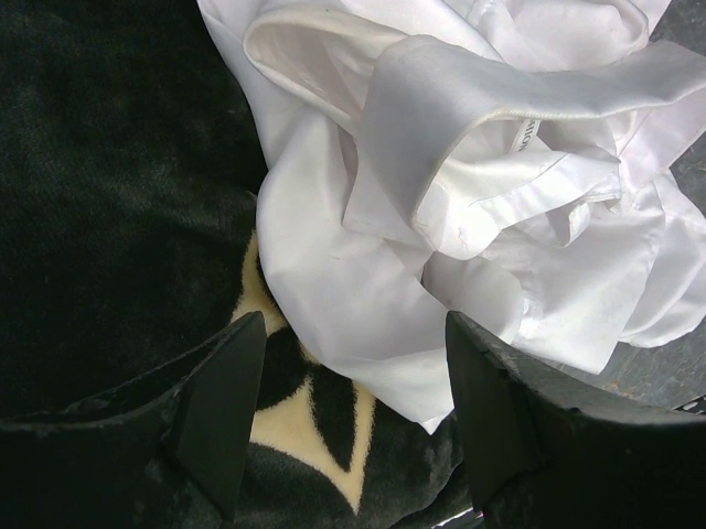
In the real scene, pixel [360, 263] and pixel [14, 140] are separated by 15.1 centimetres, point to point.
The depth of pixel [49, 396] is 17.1 centimetres.
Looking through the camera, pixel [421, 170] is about 14.5 centimetres away.
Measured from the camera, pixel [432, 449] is 24.8 centimetres away.
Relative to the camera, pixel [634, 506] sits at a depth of 5.2 centimetres.
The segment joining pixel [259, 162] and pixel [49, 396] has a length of 13.4 centimetres.
